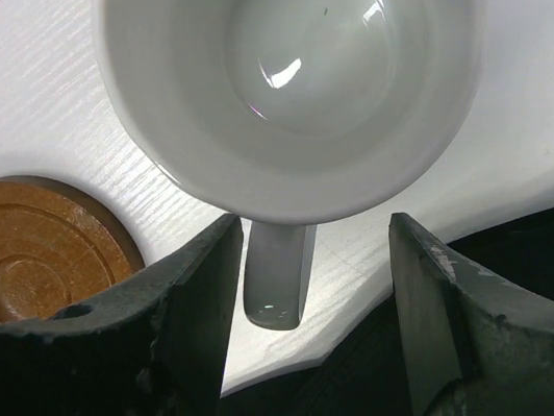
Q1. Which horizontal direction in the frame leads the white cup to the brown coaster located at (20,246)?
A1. left

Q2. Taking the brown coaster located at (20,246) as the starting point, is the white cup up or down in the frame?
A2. up

